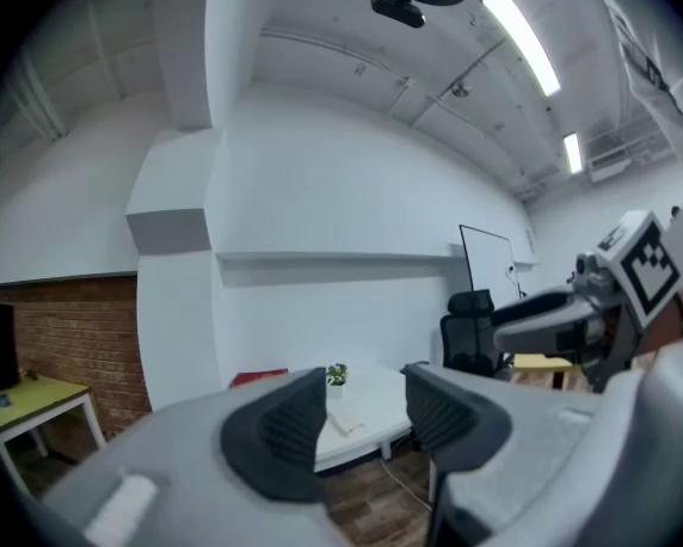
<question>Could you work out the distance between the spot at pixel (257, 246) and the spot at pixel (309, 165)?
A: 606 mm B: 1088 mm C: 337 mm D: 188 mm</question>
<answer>A</answer>
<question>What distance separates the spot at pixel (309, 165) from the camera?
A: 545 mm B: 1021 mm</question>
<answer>B</answer>
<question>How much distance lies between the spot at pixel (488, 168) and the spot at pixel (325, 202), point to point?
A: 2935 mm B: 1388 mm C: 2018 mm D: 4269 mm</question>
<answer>A</answer>
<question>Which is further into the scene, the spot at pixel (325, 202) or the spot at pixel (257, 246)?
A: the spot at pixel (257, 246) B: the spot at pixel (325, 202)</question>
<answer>B</answer>
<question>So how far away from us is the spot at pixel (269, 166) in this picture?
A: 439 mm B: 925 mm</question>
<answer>B</answer>
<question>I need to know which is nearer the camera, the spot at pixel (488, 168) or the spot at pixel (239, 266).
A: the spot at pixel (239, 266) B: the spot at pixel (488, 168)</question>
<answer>A</answer>
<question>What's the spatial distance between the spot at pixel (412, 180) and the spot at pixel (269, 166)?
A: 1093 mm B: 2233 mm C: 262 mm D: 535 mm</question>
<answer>A</answer>
